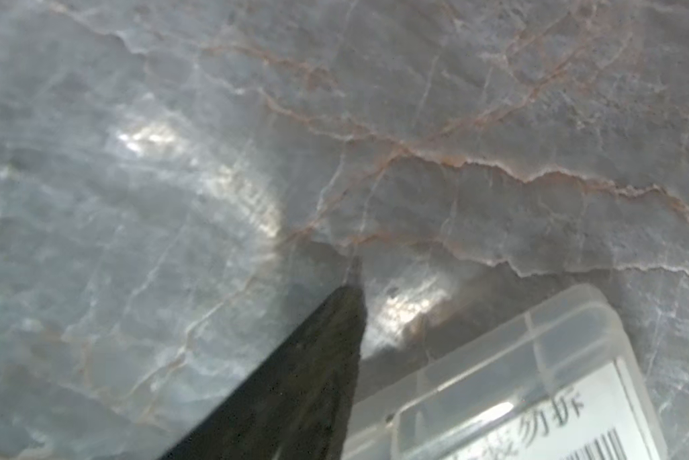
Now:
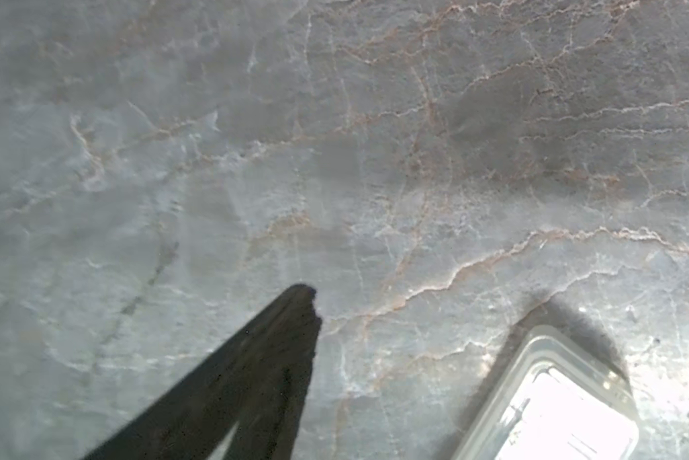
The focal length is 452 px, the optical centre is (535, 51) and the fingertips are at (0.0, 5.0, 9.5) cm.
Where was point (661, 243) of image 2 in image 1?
out of view
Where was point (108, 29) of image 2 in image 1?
out of view
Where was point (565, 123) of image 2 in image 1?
out of view
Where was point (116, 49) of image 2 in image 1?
out of view
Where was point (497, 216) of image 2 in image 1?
[633, 141]
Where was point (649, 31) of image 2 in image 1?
out of view
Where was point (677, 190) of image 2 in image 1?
out of view
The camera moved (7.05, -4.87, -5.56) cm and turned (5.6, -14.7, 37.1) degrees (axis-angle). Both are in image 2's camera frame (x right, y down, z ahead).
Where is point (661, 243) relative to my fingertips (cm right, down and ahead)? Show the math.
In image 1: out of view, so can't triangulate
Depth by eye: about 15.0 cm
Right of the camera: about 4.2 cm
Down from the camera: about 6.0 cm
From the fingertips = (right, down, depth) - fingertips = (4.2, 6.0, 15.0) - (0.0, 5.0, 9.5) = (4.2, 1.0, 5.5) cm
Between the fingers? no
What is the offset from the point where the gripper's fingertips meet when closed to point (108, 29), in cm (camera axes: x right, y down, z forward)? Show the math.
In image 1: out of view, so can't triangulate
Depth by eye: about 15.3 cm
Right of the camera = (x - centre x) * depth / focal length = (108 - 535) * 15.3 / 452 = -14.5 cm
Down from the camera = (y - centre y) * depth / focal length = (29 - 51) * 15.3 / 452 = -0.7 cm
From the fingertips = (right, down, depth) - fingertips = (-14.5, -0.7, 15.3) - (0.0, 5.0, 9.5) = (-14.5, -5.7, 5.8) cm
Between the fingers? no
